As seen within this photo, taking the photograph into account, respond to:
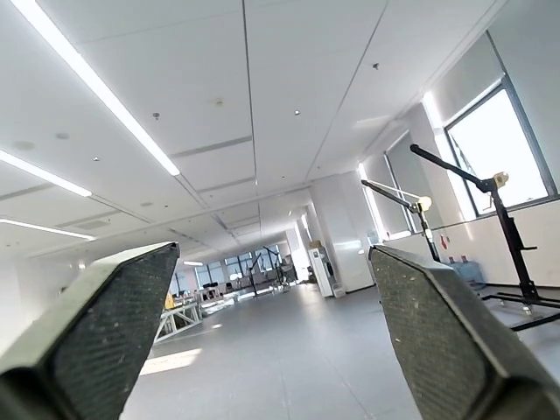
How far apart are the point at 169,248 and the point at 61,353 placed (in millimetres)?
52

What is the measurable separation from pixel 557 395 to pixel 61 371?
0.419 feet

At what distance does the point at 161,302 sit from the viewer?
0.094 meters

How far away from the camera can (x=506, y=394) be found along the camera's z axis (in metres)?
0.081

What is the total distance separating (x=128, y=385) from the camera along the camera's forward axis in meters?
0.084

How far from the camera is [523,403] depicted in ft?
0.262

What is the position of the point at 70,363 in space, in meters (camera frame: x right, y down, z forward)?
(-0.046, 0.029, 0.058)

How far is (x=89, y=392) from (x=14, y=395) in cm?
1.9

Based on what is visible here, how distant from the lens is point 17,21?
135.7 cm

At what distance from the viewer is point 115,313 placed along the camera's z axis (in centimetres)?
6.8

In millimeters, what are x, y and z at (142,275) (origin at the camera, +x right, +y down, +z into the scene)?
(-40, 13, 78)

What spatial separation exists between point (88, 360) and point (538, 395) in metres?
0.124

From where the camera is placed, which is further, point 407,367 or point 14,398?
point 407,367

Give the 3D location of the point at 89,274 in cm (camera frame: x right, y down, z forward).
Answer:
(-4.9, 1.1, 6.8)

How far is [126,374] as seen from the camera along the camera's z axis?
7.9 centimetres

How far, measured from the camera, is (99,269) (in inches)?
2.72

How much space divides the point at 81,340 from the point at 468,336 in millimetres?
113

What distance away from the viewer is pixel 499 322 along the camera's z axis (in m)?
0.092

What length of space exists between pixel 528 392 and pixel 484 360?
1.3cm

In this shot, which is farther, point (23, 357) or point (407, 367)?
point (407, 367)
